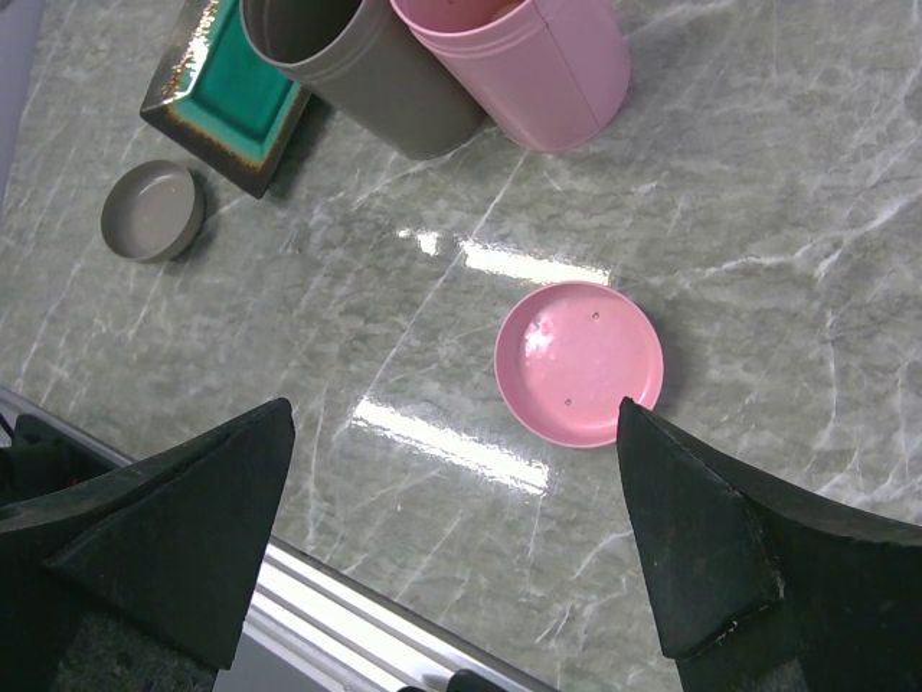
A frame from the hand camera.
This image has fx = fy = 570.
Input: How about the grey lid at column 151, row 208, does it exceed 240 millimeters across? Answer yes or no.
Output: no
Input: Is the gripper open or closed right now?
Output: It's open.
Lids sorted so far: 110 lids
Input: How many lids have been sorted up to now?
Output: So far, 110 lids have been sorted.
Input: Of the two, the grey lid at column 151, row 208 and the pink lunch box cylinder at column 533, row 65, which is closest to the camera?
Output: pink lunch box cylinder
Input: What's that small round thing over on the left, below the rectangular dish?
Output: It's a small grey round lid or shallow dish.
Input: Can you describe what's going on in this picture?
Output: A gripper with two dark jaws is held over a grey marbled surface with shiny light reflections. A round pink lid or shallow dish and a smaller grey one lie on the surface. Near the top are a grey cylindrical container, a pink one and a green rectangular dish with dark edges.
